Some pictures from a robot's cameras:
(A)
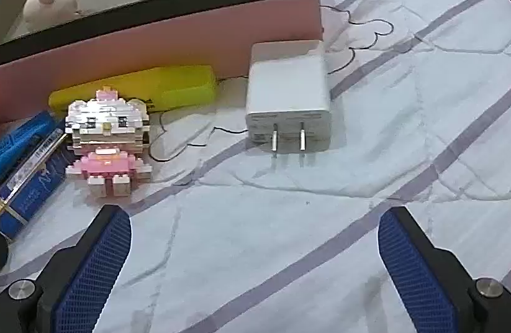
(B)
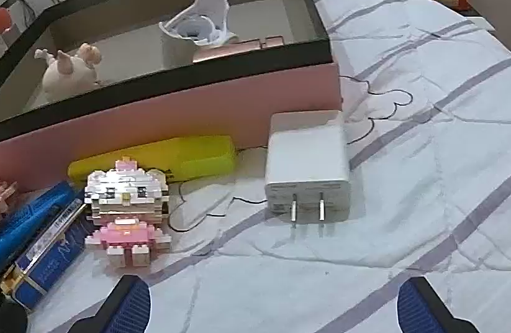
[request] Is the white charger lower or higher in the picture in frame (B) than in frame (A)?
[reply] lower
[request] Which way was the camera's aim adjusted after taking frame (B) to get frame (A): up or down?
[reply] down
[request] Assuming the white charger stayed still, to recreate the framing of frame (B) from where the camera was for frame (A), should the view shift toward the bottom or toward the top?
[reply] toward the top
